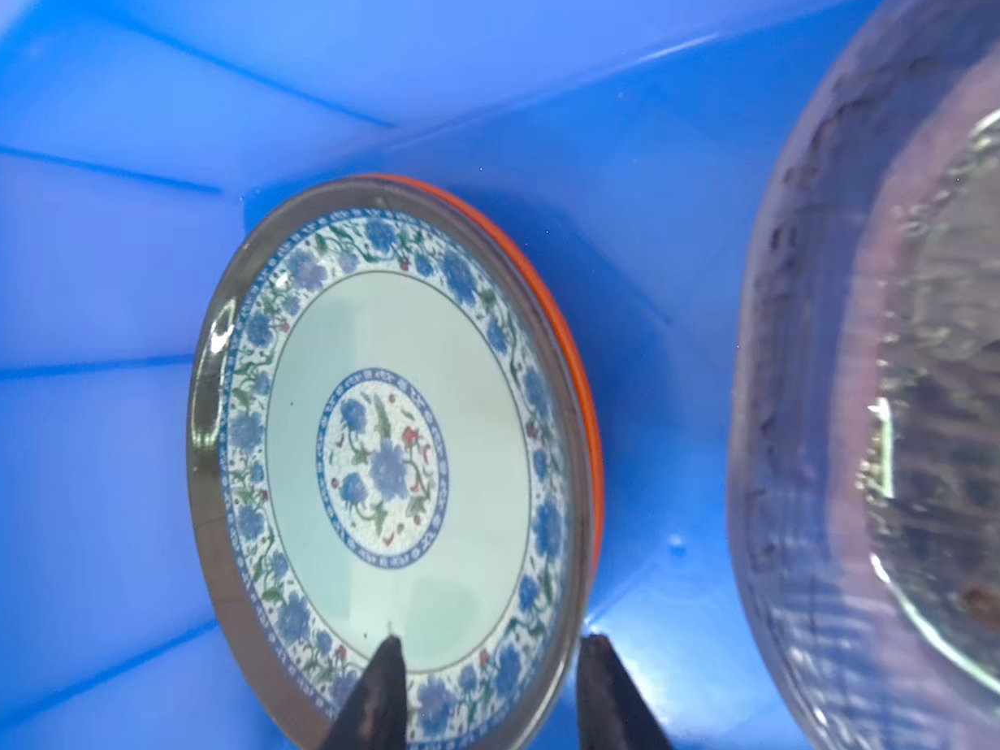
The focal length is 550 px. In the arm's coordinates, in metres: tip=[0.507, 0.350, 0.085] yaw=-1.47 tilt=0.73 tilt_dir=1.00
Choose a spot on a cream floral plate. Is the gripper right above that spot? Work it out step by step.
Cream floral plate: at (396, 483)
Where the gripper would land: (559, 600)
Offset right in the picture ≈ -0.057 m
Offset up in the picture ≈ 0.013 m
Picture right, in the arm's axes = (cos(yaw), sin(yaw)) = (cos(-1.47), sin(-1.47)) = (0.101, -0.995)
Picture up, in the arm's axes = (-sin(yaw), cos(yaw)) = (0.995, 0.101)
Move = offset right · picture right + offset up · picture up = -0.057 · (0.101, -0.995) + 0.013 · (0.995, 0.101) = (0.007, 0.058) m
New position = tip + move = (0.507, 0.350) + (0.007, 0.058) = (0.514, 0.408) m
Distance to move = √(0.007² + 0.058²) = 0.058 m
Lined up (within 0.02 m)? 0.058 ≥ 0.02, so no
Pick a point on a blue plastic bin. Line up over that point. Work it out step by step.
Blue plastic bin: at (569, 47)
Where the gripper would land: (559, 600)
Offset right in the picture ≈ 0.000 m
Offset up in the picture ≈ 0.110 m
Picture right, in the arm's axes = (cos(yaw), sin(yaw)) = (cos(-1.47), sin(-1.47)) = (0.101, -0.995)
Picture up, in the arm's axes = (-sin(yaw), cos(yaw)) = (0.995, 0.101)
Move = offset right · picture right + offset up · picture up = 0.000 · (0.101, -0.995) + 0.110 · (0.995, 0.101) = (0.109, 0.011) m
New position = tip + move = (0.507, 0.350) + (0.109, 0.011) = (0.616, 0.361) m
Distance to move = √(0.109² + 0.011²) = 0.110 m
Lined up already (within 0.02 m)? 0.110 ≥ 0.02, so no
